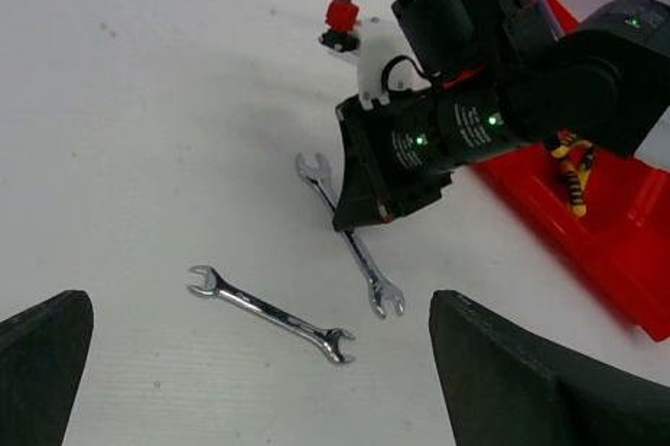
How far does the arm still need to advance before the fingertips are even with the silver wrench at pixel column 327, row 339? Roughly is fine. ~6 inches
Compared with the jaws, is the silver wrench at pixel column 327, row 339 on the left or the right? right
